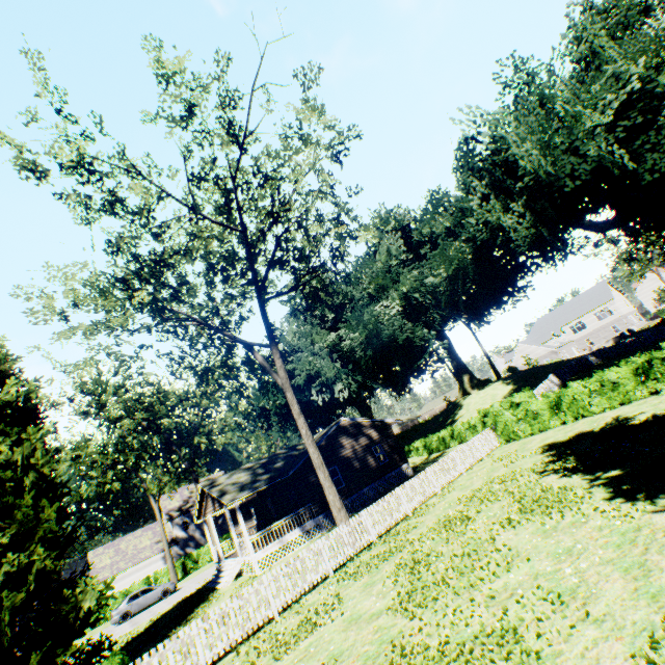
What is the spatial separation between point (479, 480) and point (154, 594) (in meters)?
29.6

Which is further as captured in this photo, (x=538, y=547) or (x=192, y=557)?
(x=192, y=557)

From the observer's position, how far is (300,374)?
35.7m

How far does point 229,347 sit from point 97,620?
13392mm

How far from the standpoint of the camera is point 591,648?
4754 mm

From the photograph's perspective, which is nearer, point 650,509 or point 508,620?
point 508,620

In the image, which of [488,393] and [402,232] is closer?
[488,393]

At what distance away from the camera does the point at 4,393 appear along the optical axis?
1645 cm

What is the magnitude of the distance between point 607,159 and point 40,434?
1215 inches

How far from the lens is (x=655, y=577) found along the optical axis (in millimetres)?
5449

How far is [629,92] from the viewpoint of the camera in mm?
17500

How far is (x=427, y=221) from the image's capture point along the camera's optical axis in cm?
4516

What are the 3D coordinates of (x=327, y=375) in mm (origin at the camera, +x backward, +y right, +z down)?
(-35031, -493, 4543)

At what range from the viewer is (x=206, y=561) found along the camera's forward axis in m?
39.0

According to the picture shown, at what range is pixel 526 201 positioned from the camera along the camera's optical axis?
26203mm

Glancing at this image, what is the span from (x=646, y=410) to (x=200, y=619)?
755 inches

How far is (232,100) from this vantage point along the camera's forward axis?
563 inches

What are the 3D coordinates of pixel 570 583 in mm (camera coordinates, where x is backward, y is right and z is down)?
(-6262, 4491, 4726)

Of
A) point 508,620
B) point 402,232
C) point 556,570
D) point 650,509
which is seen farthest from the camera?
point 402,232

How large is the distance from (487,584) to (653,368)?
15.2 meters

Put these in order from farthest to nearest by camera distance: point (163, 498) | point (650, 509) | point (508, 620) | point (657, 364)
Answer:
point (163, 498) → point (657, 364) → point (650, 509) → point (508, 620)

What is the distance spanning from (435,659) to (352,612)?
13.8 ft

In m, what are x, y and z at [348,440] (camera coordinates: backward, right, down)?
(-27.86, 1.35, 9.01)
